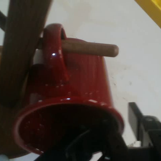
pixel (98, 30) camera range: 16.2 inches
pixel (18, 20) distance to camera: 5.3 inches
pixel (152, 62) observed depth: 17.1 inches
pixel (83, 9) depth from viewpoint: 16.6 inches
distance pixel (124, 83) to pixel (76, 21): 6.0 inches
pixel (76, 21) depth from viewpoint: 15.6 inches
nearest pick (pixel (124, 83), pixel (15, 86)): Pixel (15, 86)
